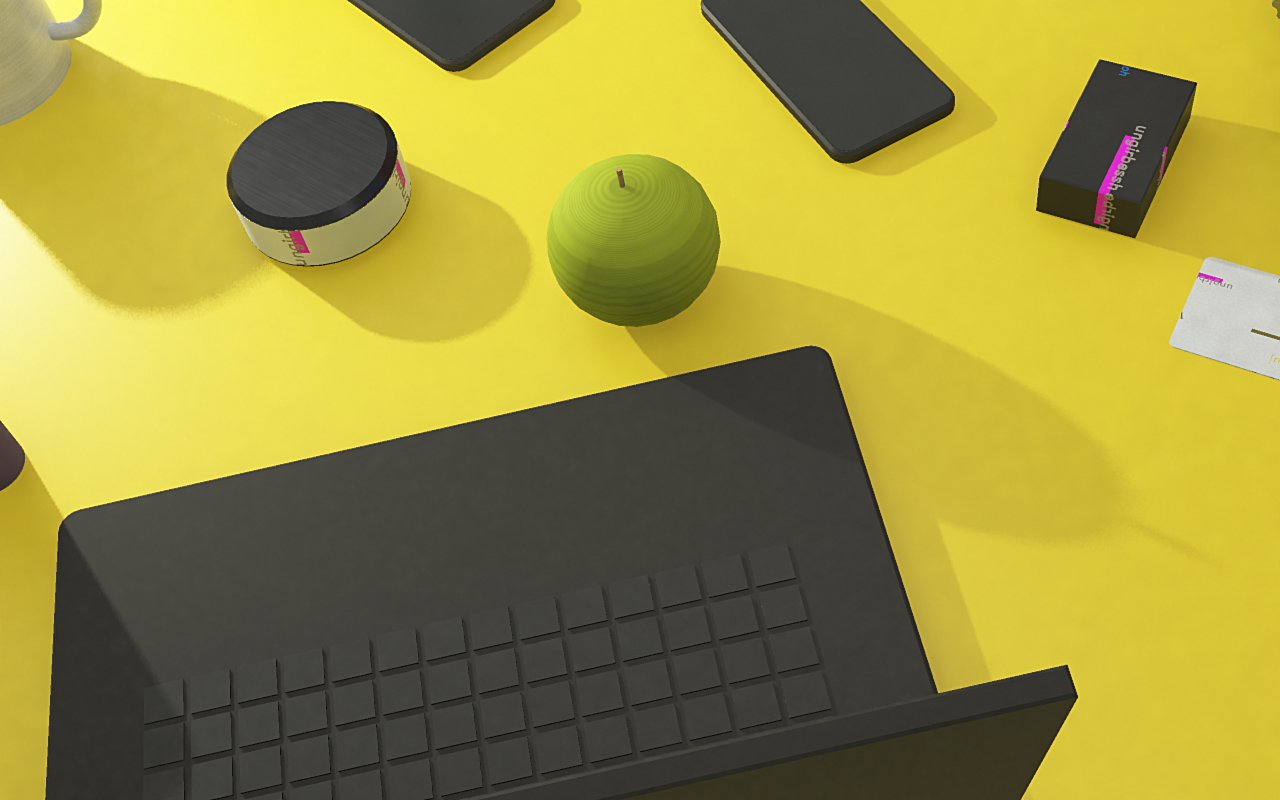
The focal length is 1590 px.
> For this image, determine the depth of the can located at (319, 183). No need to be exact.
Approx. 76 centimetres.
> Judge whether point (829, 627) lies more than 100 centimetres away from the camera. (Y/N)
N.
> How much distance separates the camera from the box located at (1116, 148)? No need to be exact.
Approx. 72 centimetres.
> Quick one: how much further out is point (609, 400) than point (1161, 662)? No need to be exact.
Approx. 9 centimetres.
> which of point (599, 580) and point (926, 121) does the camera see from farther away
Point (926, 121).
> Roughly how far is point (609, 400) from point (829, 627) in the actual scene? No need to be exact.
Approx. 14 centimetres.
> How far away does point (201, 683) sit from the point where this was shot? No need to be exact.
Approx. 63 centimetres.
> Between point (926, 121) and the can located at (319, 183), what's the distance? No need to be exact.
Approx. 29 centimetres.
